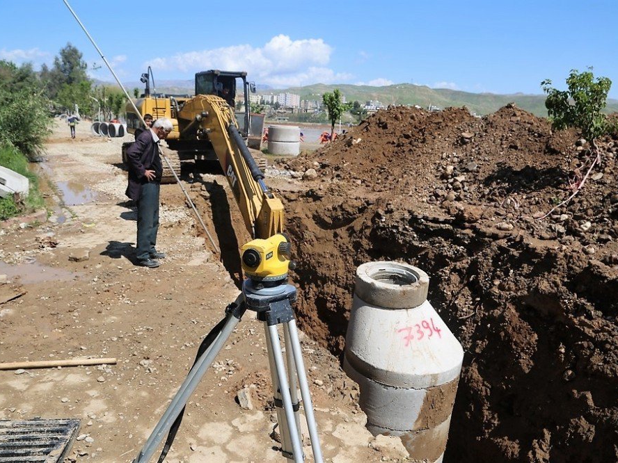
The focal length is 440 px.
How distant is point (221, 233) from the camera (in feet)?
30.3

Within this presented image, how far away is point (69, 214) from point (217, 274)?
4.54m

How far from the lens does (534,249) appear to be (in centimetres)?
557

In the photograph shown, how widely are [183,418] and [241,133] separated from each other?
9.08 meters

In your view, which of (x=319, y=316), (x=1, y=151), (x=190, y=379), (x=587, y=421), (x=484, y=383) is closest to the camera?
(x=190, y=379)

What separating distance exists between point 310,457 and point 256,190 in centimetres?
357

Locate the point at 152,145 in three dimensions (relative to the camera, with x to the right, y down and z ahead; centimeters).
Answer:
(-226, -124, 638)

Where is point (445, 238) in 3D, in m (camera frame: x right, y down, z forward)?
(1.99, 0.10, 6.45)

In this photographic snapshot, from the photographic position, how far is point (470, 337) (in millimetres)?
5552

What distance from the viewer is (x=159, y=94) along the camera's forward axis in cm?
1175

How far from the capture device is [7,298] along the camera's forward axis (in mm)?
5282

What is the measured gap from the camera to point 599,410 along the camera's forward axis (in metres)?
4.38

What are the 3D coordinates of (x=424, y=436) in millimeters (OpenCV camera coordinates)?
(1217, 2167, 4688)

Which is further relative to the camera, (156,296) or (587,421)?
(156,296)

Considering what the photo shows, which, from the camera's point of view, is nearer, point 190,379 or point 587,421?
point 190,379

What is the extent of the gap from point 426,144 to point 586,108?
11.9 feet

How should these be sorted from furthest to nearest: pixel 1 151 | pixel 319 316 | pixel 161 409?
pixel 1 151 > pixel 319 316 > pixel 161 409

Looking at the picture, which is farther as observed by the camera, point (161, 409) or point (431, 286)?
point (431, 286)

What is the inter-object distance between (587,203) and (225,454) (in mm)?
6008

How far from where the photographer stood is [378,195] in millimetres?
8501

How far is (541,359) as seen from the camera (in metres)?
4.97

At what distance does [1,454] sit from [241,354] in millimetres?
2121

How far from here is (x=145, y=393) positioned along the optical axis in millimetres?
3921
